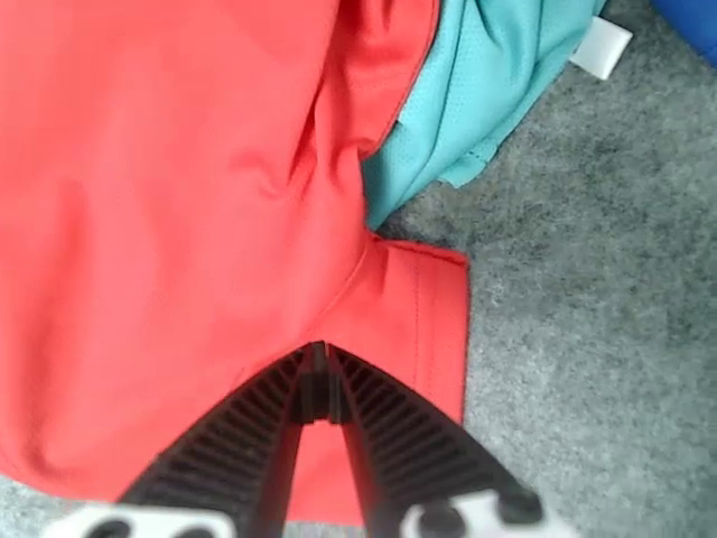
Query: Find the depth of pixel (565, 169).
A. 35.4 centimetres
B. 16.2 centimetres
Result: B
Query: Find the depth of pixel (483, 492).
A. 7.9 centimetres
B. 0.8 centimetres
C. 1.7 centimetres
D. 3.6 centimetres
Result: A
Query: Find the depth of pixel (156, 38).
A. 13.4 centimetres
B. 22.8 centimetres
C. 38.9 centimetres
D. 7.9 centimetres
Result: A
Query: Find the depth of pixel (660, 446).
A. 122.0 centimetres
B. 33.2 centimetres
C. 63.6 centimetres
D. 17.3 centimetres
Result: D
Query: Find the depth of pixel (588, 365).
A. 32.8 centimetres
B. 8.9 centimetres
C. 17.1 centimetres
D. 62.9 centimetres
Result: C
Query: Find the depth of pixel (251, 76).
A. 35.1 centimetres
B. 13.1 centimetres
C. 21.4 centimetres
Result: B
